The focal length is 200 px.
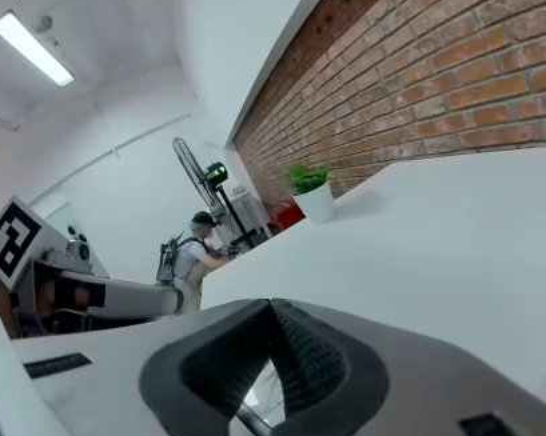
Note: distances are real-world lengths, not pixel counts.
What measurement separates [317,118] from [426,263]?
0.95m

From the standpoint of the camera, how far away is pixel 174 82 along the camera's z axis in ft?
8.47

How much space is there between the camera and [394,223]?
364 millimetres

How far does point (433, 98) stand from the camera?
1.473 feet

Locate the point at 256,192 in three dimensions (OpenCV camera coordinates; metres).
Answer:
(-0.229, -0.363, 2.863)

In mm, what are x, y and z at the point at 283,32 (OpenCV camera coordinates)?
(46, -758, 641)

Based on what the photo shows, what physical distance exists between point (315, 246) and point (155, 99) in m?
3.40

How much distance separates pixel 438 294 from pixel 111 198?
140.38 inches

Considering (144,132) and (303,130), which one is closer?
(303,130)

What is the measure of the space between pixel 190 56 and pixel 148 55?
0.90m

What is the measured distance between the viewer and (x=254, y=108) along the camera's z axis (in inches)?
61.32

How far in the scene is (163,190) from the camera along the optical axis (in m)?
2.79

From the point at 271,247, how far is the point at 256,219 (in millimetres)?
1962

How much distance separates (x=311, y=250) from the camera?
440mm

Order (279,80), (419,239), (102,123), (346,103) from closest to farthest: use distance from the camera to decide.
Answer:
(419,239) < (346,103) < (279,80) < (102,123)

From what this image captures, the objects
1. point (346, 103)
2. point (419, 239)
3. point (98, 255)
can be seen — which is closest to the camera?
point (419, 239)

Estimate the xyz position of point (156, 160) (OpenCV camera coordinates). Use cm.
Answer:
(-174.1, -84.3, 270.5)

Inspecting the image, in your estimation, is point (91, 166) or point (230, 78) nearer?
point (230, 78)

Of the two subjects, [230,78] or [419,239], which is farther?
[230,78]

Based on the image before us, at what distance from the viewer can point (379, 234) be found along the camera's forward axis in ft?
1.18

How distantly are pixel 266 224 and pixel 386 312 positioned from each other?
2.35 metres

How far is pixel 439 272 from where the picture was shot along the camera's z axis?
212mm

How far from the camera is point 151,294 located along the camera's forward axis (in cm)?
14.7
